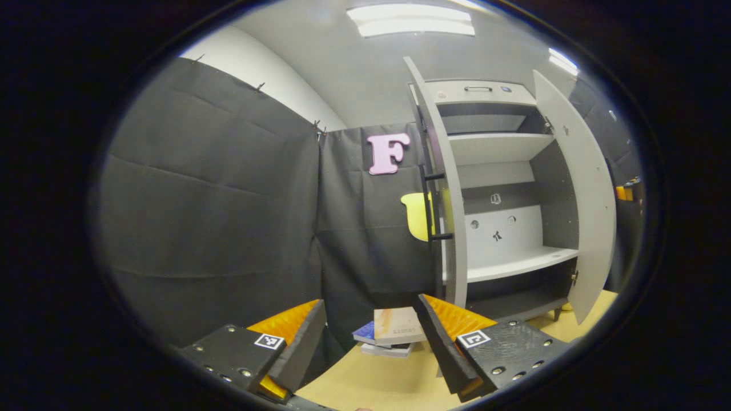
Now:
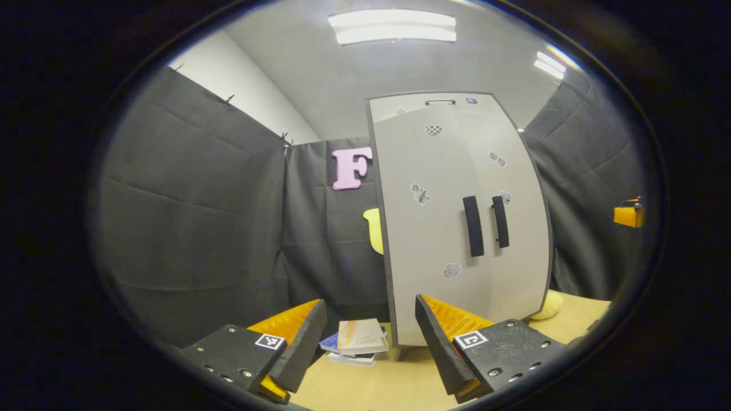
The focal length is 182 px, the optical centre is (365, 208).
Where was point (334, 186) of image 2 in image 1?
[371, 171]
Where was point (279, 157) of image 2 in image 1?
[313, 143]
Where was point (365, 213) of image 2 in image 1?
[403, 198]
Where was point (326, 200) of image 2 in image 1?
[363, 184]
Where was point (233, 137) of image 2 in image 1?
[266, 122]
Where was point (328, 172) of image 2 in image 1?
[363, 157]
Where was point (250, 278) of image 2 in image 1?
[283, 263]
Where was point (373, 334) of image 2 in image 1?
[410, 323]
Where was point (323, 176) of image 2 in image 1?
[359, 161]
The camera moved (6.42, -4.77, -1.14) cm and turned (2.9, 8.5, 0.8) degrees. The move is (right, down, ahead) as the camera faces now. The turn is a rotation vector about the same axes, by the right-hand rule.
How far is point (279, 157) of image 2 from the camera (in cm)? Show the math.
Same point in image 1: (313, 143)
Lens distortion: too large to triangulate
Depth by eye ≈ 119.4 cm
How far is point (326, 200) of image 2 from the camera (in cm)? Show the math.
Same point in image 1: (363, 184)
Lens distortion: small
Without the rotation = (363, 184) rotated by (-2.9, -8.5, -0.8) degrees = (336, 193)
Shift in x = 336 − 326 = 10 px
Pixels from centre = 336 − 365 = -29 px
Depth = (focal length × move right − pixels from centre × move ahead) / shift = (182 × 6.42 − (-29) × (-1.14)) / 10 = (1168.44 − 33.06) / 10 = 1135.38 / 10 = 113.5 cm
